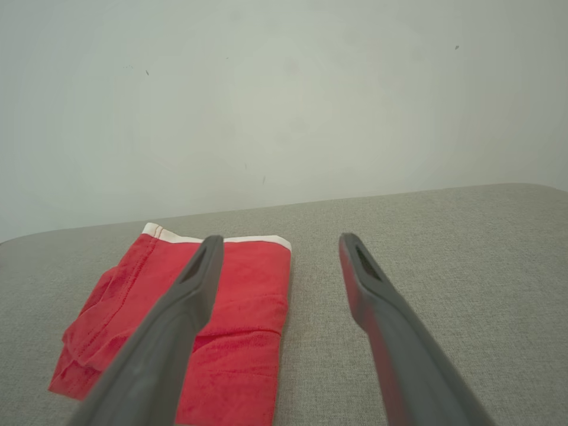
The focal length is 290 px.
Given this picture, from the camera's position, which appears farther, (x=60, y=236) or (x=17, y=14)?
(x=17, y=14)

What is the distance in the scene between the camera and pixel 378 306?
0.256 ft

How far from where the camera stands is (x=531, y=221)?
0.33m

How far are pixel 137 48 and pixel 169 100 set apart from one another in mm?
104

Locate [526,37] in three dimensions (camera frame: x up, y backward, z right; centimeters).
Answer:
(30.1, -48.5, 41.3)

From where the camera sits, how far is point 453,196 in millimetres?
419

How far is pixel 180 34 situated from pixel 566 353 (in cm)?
68.5

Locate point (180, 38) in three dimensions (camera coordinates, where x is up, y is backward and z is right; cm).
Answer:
(32.1, -55.6, -19.0)

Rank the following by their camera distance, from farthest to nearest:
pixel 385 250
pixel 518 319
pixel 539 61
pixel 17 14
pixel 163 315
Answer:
1. pixel 17 14
2. pixel 539 61
3. pixel 385 250
4. pixel 518 319
5. pixel 163 315

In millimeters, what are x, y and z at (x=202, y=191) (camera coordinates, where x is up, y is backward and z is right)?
(49, -668, -186)

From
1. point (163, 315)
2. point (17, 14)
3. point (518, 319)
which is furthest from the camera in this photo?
point (17, 14)

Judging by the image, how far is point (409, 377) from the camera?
0.196 feet

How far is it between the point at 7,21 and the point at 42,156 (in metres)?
0.27

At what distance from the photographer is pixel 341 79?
0.55 meters

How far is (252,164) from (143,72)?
273mm

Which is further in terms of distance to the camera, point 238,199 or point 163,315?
point 238,199

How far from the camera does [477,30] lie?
492mm

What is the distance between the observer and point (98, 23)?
564 millimetres

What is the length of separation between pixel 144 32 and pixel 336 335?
62.8 cm

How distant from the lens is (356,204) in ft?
1.44

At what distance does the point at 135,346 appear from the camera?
2.51 inches

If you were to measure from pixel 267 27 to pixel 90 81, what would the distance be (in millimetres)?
375

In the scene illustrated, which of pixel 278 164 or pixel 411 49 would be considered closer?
pixel 411 49
